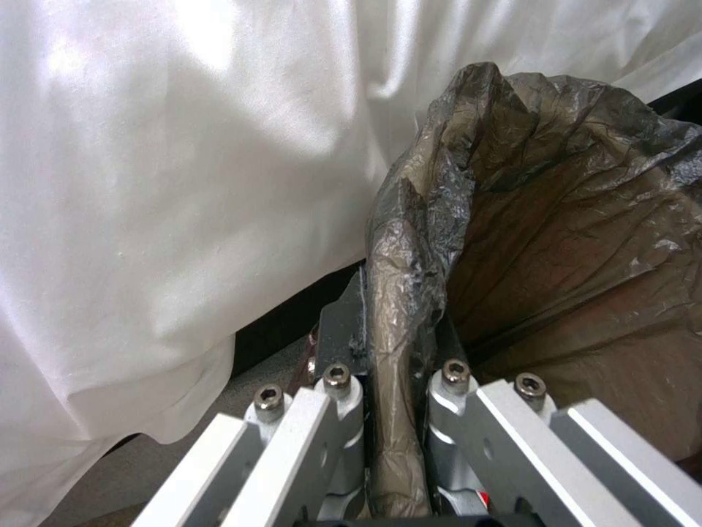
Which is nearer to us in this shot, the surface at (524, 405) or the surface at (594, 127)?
The surface at (524, 405) is the nearer one.

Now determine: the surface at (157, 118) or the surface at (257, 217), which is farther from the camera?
The surface at (257, 217) is further away.

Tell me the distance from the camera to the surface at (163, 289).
Roughly 16cm.

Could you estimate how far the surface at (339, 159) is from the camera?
18cm.

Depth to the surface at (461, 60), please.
Somewhere near 20cm.

